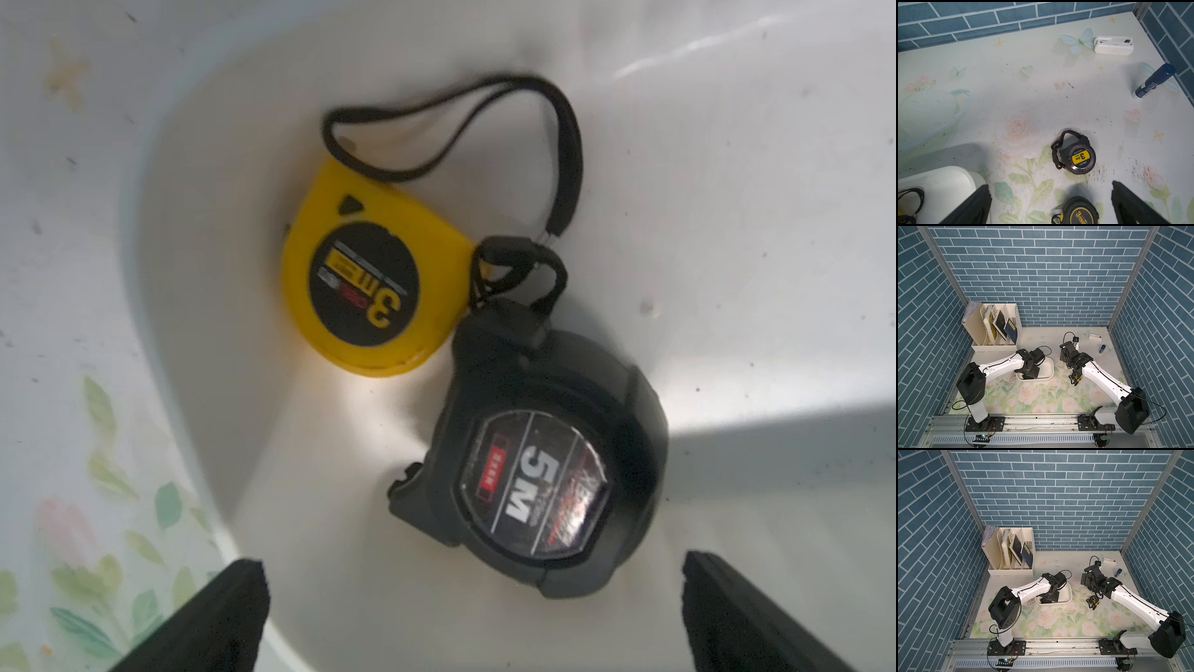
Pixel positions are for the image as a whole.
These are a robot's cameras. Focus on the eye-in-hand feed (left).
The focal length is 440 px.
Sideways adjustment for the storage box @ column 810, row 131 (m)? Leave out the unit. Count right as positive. +0.091
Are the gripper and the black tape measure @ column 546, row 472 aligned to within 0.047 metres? Yes.
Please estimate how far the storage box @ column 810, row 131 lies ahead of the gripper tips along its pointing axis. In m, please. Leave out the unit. 0.063
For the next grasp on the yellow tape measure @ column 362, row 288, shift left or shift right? left
